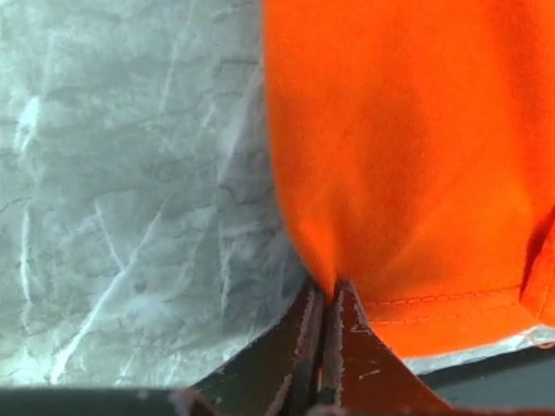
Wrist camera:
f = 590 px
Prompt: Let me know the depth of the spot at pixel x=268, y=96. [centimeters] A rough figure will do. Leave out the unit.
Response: 12

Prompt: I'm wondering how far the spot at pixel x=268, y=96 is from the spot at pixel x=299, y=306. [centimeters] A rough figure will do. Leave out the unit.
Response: 4

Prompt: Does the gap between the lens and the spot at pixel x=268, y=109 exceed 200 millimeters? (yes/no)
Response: no

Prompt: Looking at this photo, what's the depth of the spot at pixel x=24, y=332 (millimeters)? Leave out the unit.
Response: 136

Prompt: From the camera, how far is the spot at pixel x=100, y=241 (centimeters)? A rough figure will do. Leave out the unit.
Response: 13

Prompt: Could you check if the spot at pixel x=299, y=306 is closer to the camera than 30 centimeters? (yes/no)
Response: yes

